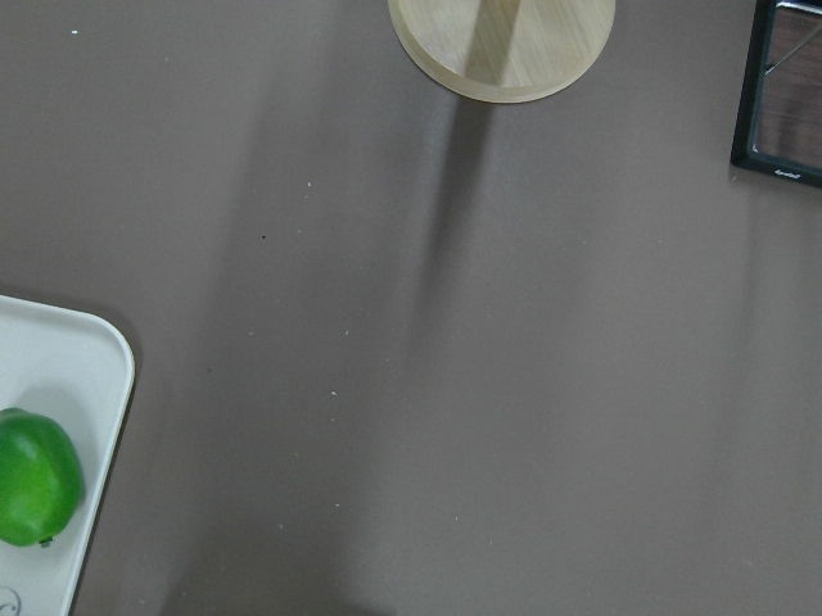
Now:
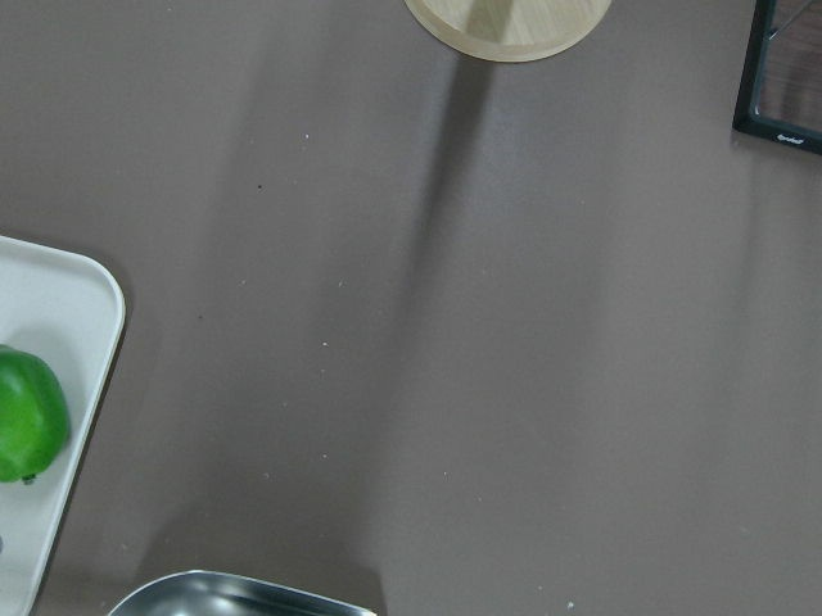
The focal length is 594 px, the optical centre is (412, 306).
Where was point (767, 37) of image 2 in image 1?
[763, 71]
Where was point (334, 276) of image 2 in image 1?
[340, 324]
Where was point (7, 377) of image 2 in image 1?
[21, 444]
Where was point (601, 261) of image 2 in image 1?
[604, 301]
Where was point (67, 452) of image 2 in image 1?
[82, 510]
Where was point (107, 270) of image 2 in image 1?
[115, 327]
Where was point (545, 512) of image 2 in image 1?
[555, 553]
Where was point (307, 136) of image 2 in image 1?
[309, 184]
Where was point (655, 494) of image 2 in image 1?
[663, 531]
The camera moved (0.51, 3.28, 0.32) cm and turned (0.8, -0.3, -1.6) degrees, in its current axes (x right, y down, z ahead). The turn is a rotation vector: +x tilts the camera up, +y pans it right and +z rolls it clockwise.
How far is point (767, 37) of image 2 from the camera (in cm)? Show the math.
Same point in image 1: (763, 71)
Lens distortion: small
Without the rotation = (763, 71) rotated by (-0.8, 0.3, 1.6) degrees = (772, 90)
Shift in y = 90 − 37 = 53 px
Pixels from centre = 90 − 306 = -216 px
Depth = (focal length × move down − pixels from centre × move ahead) ÷ shift = (594 × 3.28 − (-216) × 0.32) ÷ 53 = (1948.32 − (-69.12)) ÷ 53 = 2017.44 ÷ 53 = 38.1 cm
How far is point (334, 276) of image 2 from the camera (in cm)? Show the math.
Same point in image 1: (340, 324)
Lens distortion: small
Without the rotation = (340, 324) rotated by (-0.8, 0.3, 1.6) degrees = (343, 330)
Shift in y = 330 − 276 = 54 px
Pixels from centre = 330 − 306 = 24 px
Depth = (focal length × move down − pixels from centre × move ahead) ÷ shift = (594 × 3.28 − 24 × 0.32) ÷ 54 = (1948.32 − 7.68) ÷ 54 = 1940.64 ÷ 54 = 35.9 cm
